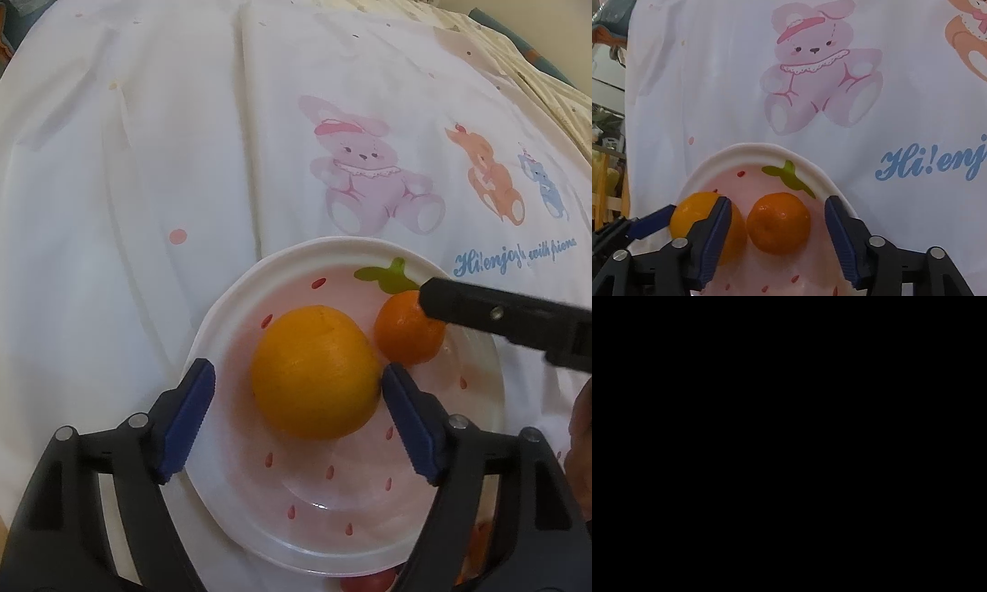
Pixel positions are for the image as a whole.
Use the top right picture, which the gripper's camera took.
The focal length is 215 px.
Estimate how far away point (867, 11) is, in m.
0.15
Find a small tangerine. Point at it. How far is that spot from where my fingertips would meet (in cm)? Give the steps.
Where the fingertips would meet: pixel (779, 205), depth ~ 12.9 cm
Small tangerine: pixel (779, 223), depth ~ 12.6 cm
Forward = object depth - fingertip depth = 12.6 - 12.9 = -0.3 cm
Right of the fingertips ~ 0.0 cm
Down from the fingertips ~ 1.1 cm
Distance = sqrt(forward**2 + right**2 + down**2) = sqrt((-0.3)**2 + 0.0**2 + 1.1**2) = 1.1 cm
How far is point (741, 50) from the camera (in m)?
0.22
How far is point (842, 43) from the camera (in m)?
0.16
